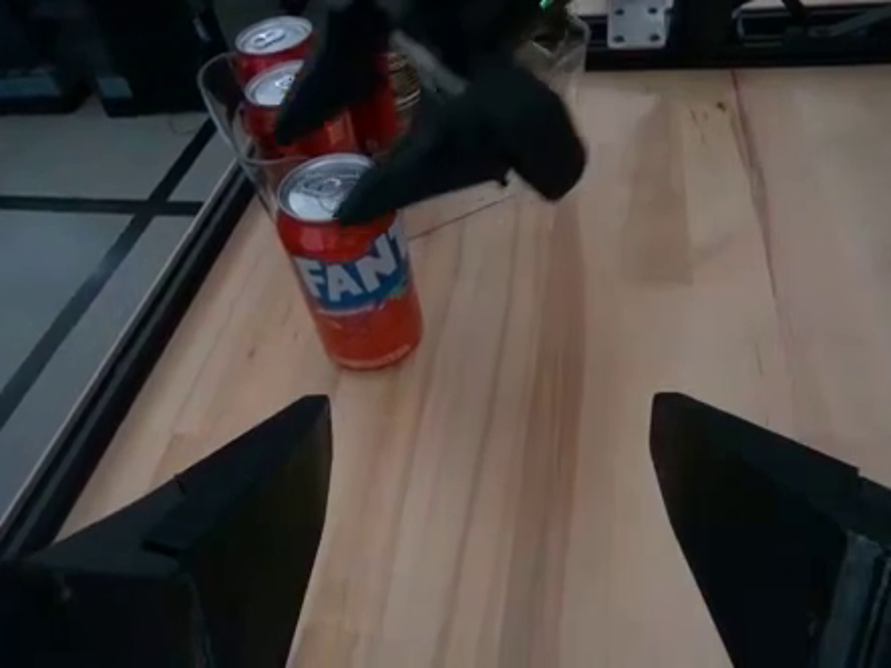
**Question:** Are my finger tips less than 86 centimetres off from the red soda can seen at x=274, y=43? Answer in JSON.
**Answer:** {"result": true}

